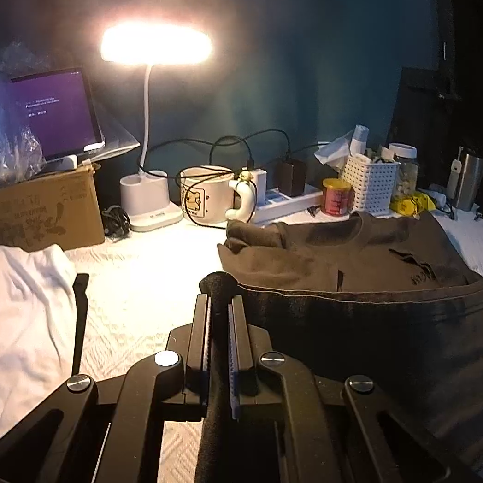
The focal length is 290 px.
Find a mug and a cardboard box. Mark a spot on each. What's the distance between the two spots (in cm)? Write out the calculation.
Mug: at (207, 196), depth ≈ 47.3 cm
Cardboard box: at (33, 215), depth ≈ 34.3 cm
Difference in the image plane ≈ 24.8 cm
Depth difference = 47.3 − 34.3 = 13.0 cm
Total distance = √(difference in the image plane² + depth difference²) = √(24.8² + 13.0²) = 28.0 cm
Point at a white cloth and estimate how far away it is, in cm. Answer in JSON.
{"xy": [15, 300], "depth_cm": 27.0}
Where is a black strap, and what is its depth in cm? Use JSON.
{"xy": [82, 279], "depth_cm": 34.0}
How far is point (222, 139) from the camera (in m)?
0.51
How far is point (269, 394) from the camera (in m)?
0.07
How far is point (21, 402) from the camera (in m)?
0.16
